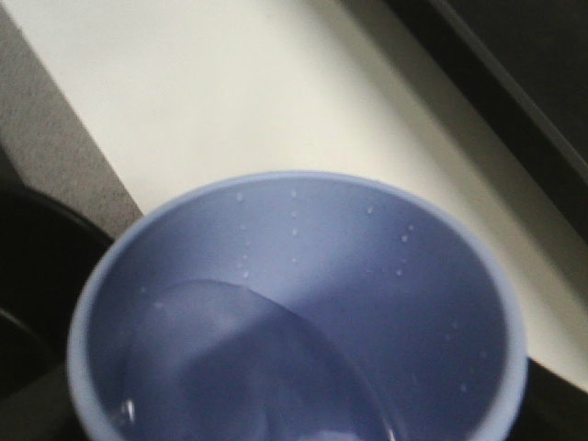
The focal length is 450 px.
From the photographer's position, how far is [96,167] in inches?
17.96

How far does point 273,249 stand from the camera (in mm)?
129

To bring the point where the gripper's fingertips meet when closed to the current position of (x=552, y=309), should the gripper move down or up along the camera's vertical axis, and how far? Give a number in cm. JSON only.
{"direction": "down", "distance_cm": 4.3}

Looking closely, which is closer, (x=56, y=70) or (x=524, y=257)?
(x=524, y=257)

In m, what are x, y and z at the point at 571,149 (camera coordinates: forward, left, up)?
(0.274, -0.165, 0.037)

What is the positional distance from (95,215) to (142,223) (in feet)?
1.164

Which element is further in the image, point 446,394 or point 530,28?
point 530,28

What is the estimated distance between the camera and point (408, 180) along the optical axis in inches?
14.54

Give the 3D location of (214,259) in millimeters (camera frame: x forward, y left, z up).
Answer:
(117, 22, -13)

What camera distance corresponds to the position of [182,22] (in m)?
0.425

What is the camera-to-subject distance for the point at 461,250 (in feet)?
0.326

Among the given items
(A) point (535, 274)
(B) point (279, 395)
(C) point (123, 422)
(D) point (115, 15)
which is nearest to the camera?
(C) point (123, 422)

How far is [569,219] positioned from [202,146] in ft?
1.029

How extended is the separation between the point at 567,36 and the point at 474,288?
0.811ft

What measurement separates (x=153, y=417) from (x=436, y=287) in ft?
0.210

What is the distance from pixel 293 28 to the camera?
15.17 inches

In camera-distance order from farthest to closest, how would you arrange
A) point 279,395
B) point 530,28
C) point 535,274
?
1. point 535,274
2. point 530,28
3. point 279,395

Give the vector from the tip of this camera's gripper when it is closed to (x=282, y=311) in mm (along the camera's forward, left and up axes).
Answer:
(11, 5, 3)

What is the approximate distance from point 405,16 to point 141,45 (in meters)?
0.273

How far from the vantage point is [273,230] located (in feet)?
0.418

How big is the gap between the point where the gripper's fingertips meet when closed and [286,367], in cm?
1.0

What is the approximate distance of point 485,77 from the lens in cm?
27.4

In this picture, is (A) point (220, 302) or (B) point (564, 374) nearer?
(A) point (220, 302)

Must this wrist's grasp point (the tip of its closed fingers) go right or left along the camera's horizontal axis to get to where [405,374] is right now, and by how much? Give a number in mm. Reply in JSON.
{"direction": "right", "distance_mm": 21}

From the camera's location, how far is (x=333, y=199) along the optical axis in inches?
4.86

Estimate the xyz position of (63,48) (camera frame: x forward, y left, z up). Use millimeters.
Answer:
(483, 249, 173)

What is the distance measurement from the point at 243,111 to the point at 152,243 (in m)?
0.333
